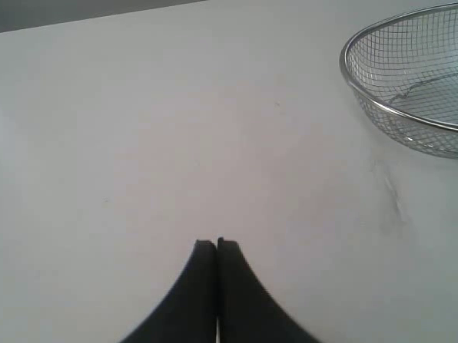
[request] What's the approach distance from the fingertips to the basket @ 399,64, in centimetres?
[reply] 33.7
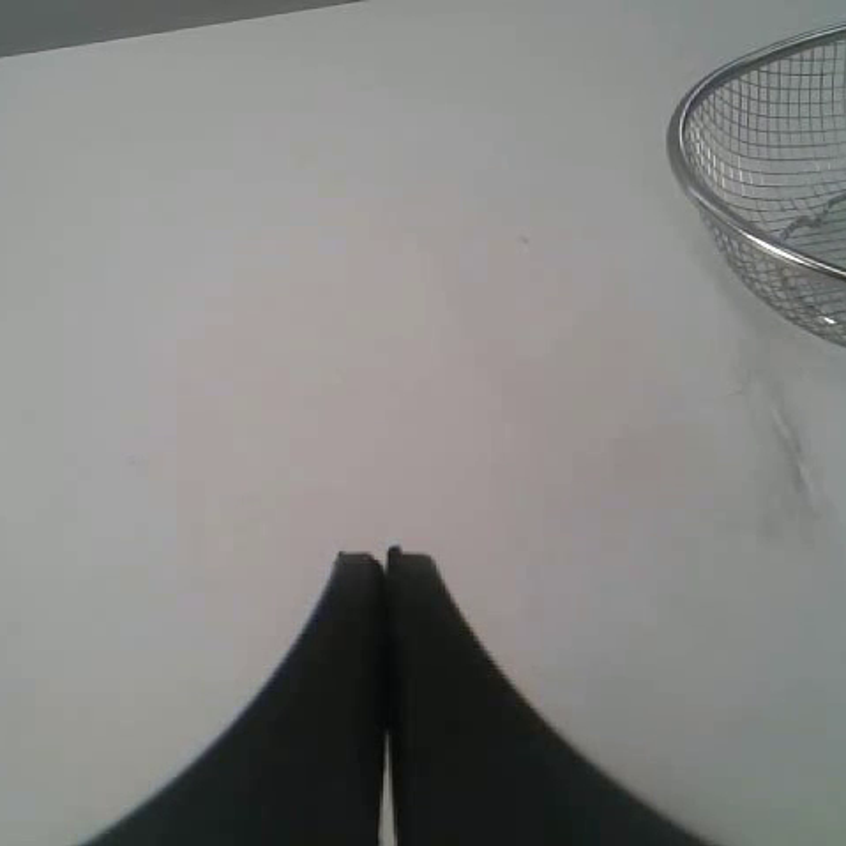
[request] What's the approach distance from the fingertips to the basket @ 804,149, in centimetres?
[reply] 33.8
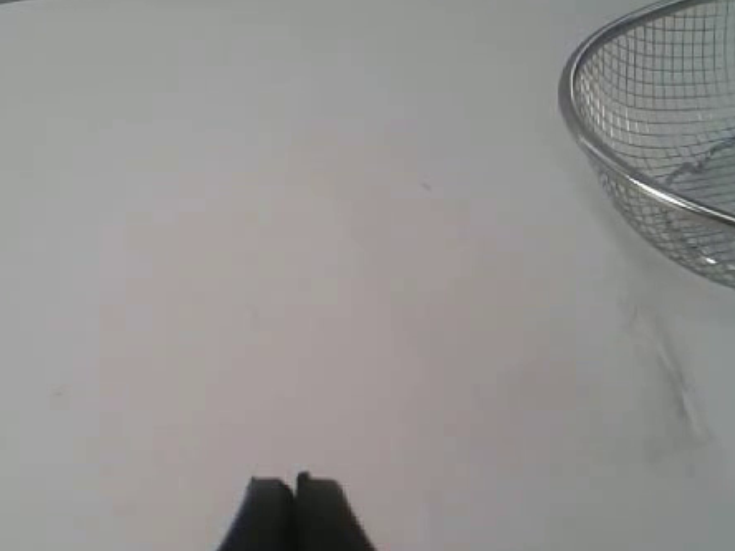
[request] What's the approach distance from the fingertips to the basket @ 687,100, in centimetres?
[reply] 33.9
